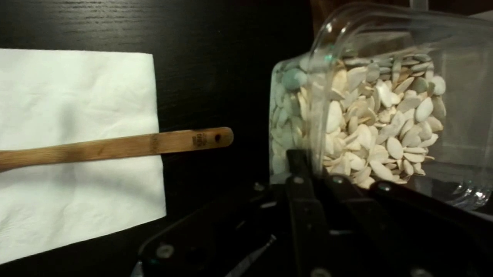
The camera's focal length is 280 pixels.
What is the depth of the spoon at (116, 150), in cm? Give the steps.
Physical span ≈ 1.9 cm
Edge pixels: (115, 138), (117, 158)
Span in pixels = √((117 − 115)² + (158 − 138)²) = 20 px
Distance = focal length × physical span ÷ span in pixels = 280 × 1.9 ÷ 20 = 26.6 cm
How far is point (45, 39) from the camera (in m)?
0.225
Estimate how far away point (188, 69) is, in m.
0.290
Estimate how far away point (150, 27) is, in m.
0.267
